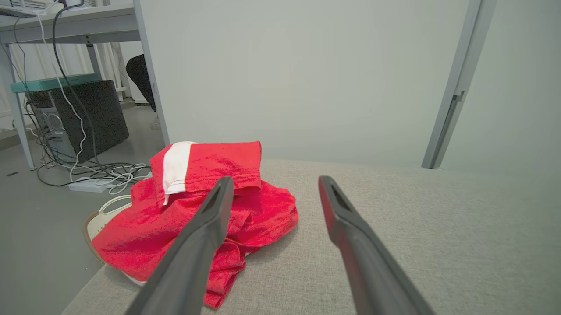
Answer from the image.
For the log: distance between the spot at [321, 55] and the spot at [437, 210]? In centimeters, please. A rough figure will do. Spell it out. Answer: Fifty-four centimetres
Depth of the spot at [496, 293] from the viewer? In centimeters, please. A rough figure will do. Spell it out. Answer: Twenty centimetres
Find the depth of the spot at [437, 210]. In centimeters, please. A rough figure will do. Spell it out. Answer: Thirty-two centimetres
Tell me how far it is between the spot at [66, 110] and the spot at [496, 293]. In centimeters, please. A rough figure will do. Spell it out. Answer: One hundred seventy-seven centimetres
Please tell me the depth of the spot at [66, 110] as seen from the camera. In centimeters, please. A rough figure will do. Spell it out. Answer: One hundred sixteen centimetres
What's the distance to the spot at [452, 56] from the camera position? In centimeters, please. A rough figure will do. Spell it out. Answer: Fifty-nine centimetres
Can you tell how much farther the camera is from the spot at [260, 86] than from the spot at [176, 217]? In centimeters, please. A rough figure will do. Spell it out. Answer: Fifty centimetres
